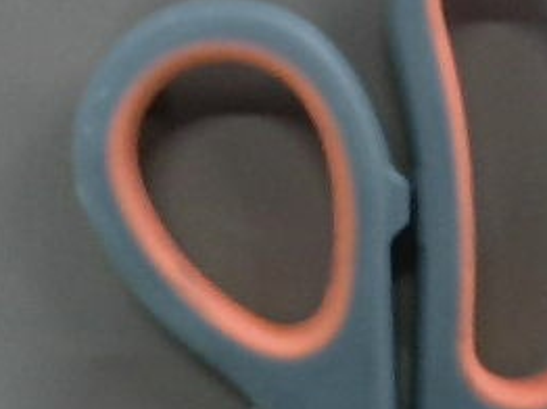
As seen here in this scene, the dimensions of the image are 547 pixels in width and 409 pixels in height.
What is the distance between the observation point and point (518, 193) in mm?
138

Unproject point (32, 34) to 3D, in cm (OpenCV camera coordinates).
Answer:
(-3.3, -2.3, 13.6)

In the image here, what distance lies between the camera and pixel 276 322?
13.6cm

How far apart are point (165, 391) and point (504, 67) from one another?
67 mm

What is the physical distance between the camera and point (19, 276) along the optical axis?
0.14m

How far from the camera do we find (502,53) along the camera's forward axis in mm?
135

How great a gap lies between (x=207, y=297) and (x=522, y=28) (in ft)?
0.19

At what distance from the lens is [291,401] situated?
0.13 m

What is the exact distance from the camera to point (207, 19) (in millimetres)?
132

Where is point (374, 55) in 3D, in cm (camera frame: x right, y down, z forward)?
(1.4, -2.1, 13.5)

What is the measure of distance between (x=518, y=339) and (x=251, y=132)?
5.0cm

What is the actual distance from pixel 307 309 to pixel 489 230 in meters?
0.03

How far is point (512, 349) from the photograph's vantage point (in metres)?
0.14

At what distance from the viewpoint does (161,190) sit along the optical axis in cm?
13.5

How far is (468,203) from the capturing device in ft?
0.43

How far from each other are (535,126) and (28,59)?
0.07m

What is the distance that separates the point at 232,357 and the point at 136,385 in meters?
0.02

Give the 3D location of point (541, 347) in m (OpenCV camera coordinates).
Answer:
(0.040, 0.021, 0.141)
